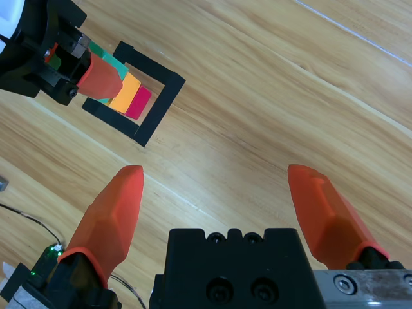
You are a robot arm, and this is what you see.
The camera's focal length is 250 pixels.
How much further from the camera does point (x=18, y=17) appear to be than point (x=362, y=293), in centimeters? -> 5.6
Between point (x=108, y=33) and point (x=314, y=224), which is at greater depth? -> point (x=108, y=33)
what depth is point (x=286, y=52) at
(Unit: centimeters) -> 31.2
